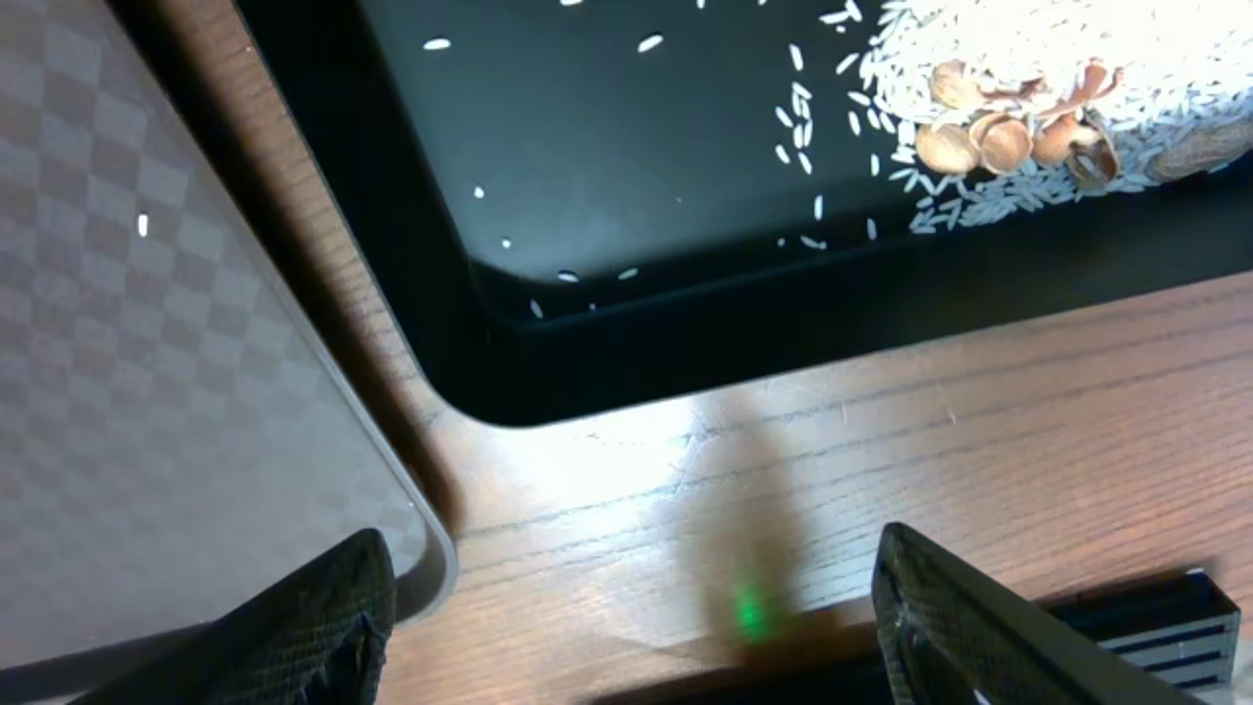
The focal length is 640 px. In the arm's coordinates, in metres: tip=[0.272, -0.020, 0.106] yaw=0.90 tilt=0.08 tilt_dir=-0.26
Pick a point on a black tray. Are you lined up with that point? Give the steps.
Black tray: at (607, 136)
Going straight down, the gripper lands at: (610, 277)
Offset right in the image ≈ -0.001 m
Offset up in the image ≈ 0.043 m
Image right, in the arm's axes = (cos(yaw), sin(yaw)) = (cos(0.90), sin(0.90)) = (0.622, 0.783)
Image up, in the arm's axes = (-sin(yaw), cos(yaw)) = (-0.783, 0.622)
Move = offset right · image right + offset up · image up = -0.001 · (0.622, 0.783) + 0.043 · (-0.783, 0.622) = (-0.034, 0.026) m
Target = tip + move = (0.272, -0.020) + (-0.034, 0.026) = (0.238, 0.006) m
Length of the move = √((-0.034)² + 0.026²) = 0.043 m
Lined up (within 0.02 m)? 0.043 ≥ 0.02, so no
